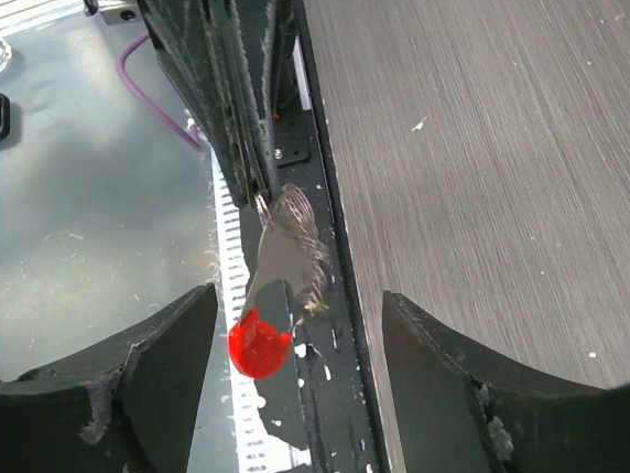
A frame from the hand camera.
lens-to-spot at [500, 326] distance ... 39.2 centimeters.
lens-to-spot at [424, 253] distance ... 42.9 centimeters.
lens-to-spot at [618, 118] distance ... 43.7 centimeters.
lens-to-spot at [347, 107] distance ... 50.2 centimeters.
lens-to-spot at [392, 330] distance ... 13.3 centimeters.
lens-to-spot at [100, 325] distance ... 46.6 centimeters.
